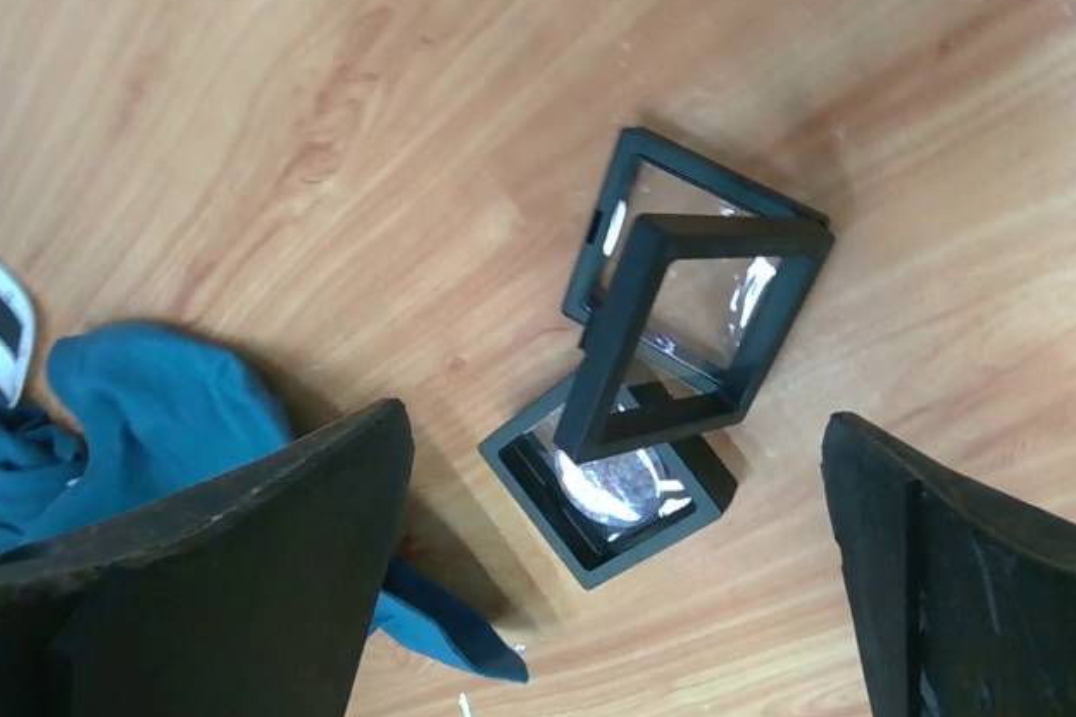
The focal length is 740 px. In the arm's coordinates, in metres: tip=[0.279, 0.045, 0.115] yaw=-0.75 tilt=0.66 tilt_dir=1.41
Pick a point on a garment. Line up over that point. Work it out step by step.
Garment: pixel (175, 409)
Going straight down, the gripper lands at: (749, 291)
Offset right in the image ≈ -0.295 m
Offset up in the image ≈ -0.093 m
Image right, in the arm's axes = (cos(yaw), sin(yaw)) = (cos(-0.75), sin(-0.75)) = (0.732, -0.682)
Image up, in the arm's axes = (-sin(yaw), cos(yaw)) = (0.682, 0.732)
Move = offset right · image right + offset up · image up = -0.295 · (0.732, -0.682) + (-0.093) · (0.682, 0.732) = (-0.279, 0.133) m
Target = tip + move = (0.279, 0.045) + (-0.279, 0.133) = (0.000, 0.178) m
Distance to move = √((-0.279)² + 0.133²) = 0.309 m
Lined up before moving (within 0.02 m)? 0.309 ≥ 0.02, so no
